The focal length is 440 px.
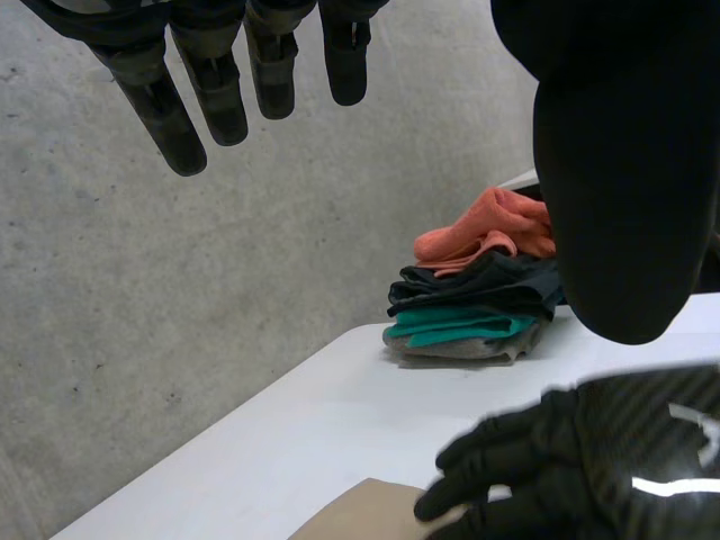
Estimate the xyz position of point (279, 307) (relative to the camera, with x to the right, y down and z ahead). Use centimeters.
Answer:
(-15.9, 6.6, 86.4)

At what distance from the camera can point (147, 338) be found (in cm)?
66.5

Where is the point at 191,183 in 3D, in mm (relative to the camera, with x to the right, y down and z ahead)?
(-290, -154, 754)

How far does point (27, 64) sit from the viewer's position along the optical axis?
1.941 feet

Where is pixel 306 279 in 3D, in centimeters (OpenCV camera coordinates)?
(-11.5, 1.2, 92.8)

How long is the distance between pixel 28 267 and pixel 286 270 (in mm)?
428

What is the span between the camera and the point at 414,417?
0.530 metres

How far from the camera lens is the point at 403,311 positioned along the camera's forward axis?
67.7 centimetres

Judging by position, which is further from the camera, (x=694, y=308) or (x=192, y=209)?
(x=192, y=209)

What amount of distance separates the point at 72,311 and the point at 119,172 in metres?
0.217

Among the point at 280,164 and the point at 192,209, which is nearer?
the point at 192,209

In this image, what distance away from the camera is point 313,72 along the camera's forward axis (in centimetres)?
102.8

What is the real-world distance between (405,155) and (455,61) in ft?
1.968

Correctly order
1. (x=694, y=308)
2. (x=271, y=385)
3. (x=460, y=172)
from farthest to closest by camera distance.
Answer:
(x=460, y=172) > (x=271, y=385) > (x=694, y=308)

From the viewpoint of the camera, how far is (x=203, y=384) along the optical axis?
72.1 centimetres

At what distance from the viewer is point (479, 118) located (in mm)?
1734

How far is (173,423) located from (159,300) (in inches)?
7.51

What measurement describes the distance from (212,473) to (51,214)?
0.405 meters

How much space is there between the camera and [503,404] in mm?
498

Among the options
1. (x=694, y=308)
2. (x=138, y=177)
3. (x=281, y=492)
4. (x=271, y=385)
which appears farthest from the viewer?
(x=271, y=385)

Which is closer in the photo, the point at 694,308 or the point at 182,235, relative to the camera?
the point at 694,308

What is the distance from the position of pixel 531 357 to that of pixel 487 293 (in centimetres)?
11.1

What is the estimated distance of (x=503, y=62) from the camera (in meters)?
2.040
